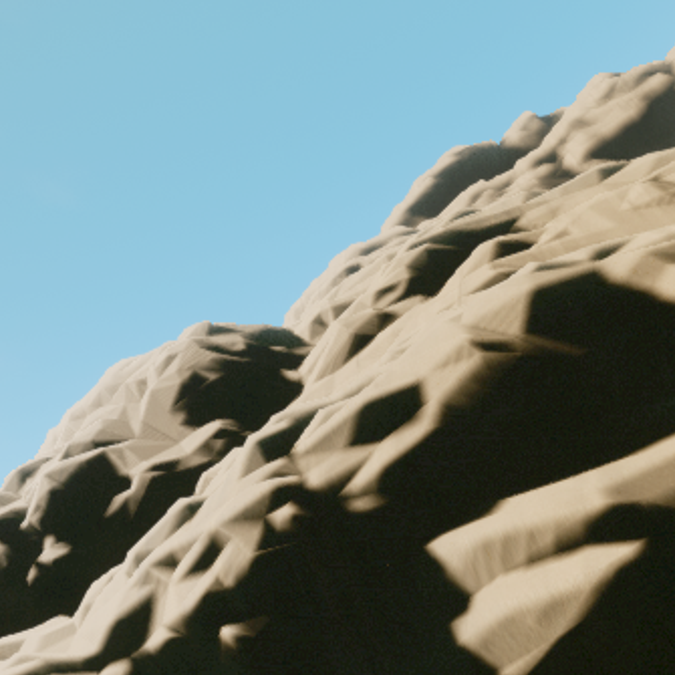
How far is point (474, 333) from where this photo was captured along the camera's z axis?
8206mm

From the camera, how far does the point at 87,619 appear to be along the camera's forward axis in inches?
452

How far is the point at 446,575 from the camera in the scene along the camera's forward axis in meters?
6.57

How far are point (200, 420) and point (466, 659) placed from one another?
1245 cm

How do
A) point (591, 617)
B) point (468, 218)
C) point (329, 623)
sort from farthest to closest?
point (468, 218), point (329, 623), point (591, 617)

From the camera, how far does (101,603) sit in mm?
11201

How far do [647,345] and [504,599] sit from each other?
131 inches

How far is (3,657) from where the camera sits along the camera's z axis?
1175cm

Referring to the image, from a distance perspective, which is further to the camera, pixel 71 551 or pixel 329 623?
pixel 71 551

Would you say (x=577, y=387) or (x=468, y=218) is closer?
(x=577, y=387)

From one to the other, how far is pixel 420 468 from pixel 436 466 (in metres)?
0.20

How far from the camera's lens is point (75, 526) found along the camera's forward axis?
15721mm

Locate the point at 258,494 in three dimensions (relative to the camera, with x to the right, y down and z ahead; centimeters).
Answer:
(-98, 210, 865)

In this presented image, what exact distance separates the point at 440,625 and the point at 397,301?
10212mm

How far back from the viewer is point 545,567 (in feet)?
18.4

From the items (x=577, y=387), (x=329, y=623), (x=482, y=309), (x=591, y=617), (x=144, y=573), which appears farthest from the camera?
(x=144, y=573)

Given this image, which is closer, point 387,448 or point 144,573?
point 387,448

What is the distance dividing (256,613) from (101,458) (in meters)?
10.0

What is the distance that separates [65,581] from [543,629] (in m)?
12.6

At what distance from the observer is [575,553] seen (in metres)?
5.45

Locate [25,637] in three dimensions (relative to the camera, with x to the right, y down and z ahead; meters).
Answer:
(-5.46, 5.43, 12.23)

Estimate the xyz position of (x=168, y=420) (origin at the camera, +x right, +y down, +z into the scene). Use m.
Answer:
(-4.30, 2.27, 17.88)

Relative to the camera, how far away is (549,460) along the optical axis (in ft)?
22.5
